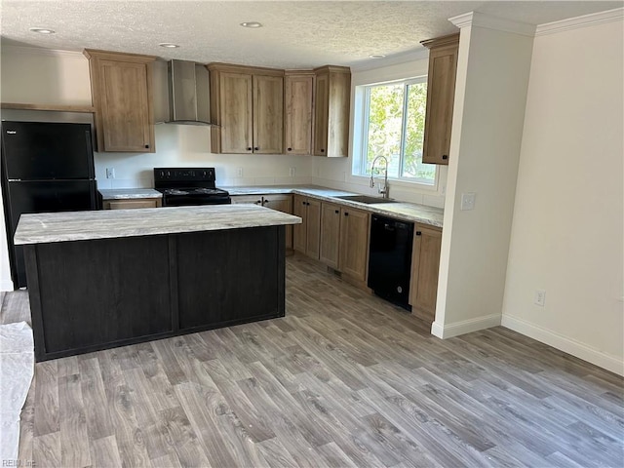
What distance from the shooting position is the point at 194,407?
2.50 metres

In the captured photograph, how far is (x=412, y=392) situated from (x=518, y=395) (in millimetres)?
634

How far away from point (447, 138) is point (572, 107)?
0.88m

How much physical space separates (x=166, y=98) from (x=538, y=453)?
4.93 meters

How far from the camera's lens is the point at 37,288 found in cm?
286

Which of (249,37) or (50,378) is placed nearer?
(50,378)

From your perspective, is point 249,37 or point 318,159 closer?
point 249,37

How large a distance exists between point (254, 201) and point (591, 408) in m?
3.87

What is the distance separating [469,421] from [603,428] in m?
0.71

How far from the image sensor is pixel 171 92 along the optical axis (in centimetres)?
513

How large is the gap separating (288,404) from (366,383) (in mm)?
536

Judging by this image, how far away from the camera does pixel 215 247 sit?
339 cm

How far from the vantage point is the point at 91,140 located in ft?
14.2

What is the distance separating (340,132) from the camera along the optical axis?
5500 mm

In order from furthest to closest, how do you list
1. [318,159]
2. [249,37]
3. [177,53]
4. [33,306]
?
[318,159] > [177,53] > [249,37] > [33,306]

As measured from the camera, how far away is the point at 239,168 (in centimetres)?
591

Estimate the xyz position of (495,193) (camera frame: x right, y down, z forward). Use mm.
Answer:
(1424, -313, 3459)

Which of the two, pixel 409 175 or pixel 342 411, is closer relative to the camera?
pixel 342 411

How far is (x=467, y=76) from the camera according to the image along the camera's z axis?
10.2 feet

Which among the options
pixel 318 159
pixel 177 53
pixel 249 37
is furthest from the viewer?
pixel 318 159

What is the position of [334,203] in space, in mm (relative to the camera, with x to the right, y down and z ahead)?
(249, -333, 4848)

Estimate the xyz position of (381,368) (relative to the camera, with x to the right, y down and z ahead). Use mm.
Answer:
(468, 900, 2998)

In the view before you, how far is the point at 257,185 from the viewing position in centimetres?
601
